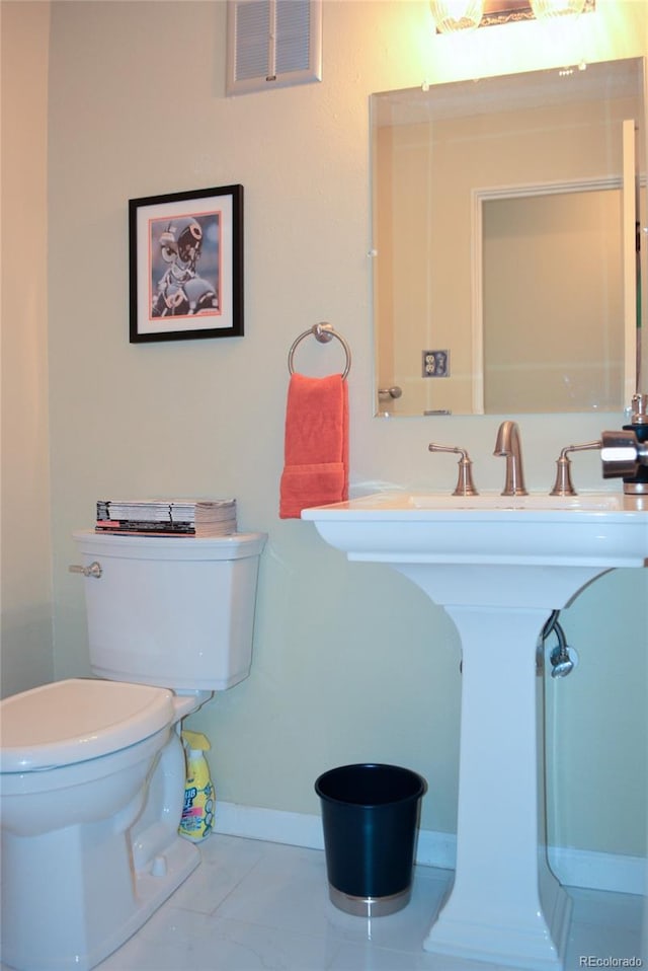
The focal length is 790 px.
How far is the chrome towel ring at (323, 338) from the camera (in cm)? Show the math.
Edges: (287, 356), (351, 356)
True span ~ 14.8 cm
Apparent span = 351 - 287 = 64 px
Depth = focal length * true span / apparent span = 790 * 14.8 / 64 = 182.7 cm
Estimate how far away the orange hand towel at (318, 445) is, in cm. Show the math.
Edges: (297, 372), (297, 518)
True span ~ 32.0 cm
Apparent span = 518 - 372 = 146 px
Depth = focal length * true span / apparent span = 790 * 32.0 / 146 = 173.2 cm
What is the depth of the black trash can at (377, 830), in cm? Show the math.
Edges: (370, 764), (370, 917)
True span ~ 30.5 cm
Apparent span = 917 - 764 = 153 px
Depth = focal length * true span / apparent span = 790 * 30.5 / 153 = 157.5 cm
